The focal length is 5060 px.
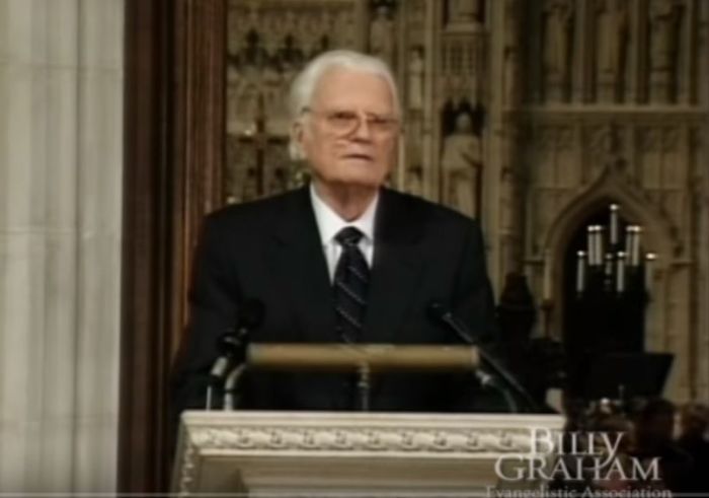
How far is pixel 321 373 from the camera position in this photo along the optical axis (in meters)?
6.85

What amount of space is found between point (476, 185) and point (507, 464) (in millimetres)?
14149

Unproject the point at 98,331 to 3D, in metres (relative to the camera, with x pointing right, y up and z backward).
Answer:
(-0.49, -0.16, -9.77)

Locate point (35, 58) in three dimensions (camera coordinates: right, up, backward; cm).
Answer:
(-61, 37, -970)

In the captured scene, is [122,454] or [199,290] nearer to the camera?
[199,290]

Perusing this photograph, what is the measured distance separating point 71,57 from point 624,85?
11127 mm

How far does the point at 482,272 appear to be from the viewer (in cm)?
743

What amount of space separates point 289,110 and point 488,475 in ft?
4.57

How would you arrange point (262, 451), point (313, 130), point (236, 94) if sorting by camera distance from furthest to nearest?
point (236, 94) > point (313, 130) > point (262, 451)

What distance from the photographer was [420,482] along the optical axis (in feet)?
19.9

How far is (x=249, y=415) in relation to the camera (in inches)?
235

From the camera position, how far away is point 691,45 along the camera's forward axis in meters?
20.4

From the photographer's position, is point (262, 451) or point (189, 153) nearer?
point (262, 451)

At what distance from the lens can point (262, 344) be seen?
6586 mm

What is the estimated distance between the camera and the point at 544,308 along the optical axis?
1889 cm

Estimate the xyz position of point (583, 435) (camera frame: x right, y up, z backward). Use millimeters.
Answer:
(444, -360, -9773)

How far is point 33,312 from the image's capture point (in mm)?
9656

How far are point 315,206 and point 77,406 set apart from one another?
7.83 feet

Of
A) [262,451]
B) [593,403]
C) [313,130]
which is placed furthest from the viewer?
[593,403]

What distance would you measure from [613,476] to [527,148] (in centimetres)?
1303

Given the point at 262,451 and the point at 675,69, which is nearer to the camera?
the point at 262,451

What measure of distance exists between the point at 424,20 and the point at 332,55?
44.4ft

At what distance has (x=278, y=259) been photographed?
7355mm
